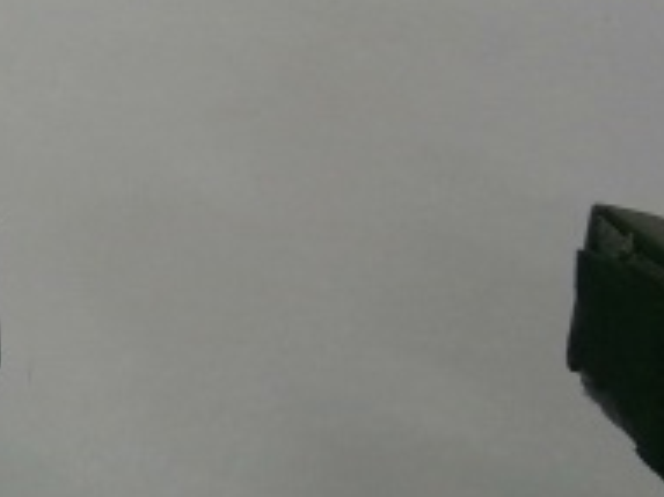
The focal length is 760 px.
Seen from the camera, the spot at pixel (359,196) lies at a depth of 18.9 cm.
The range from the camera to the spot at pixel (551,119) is 19.4 cm.
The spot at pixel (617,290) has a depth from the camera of 9.4 cm.
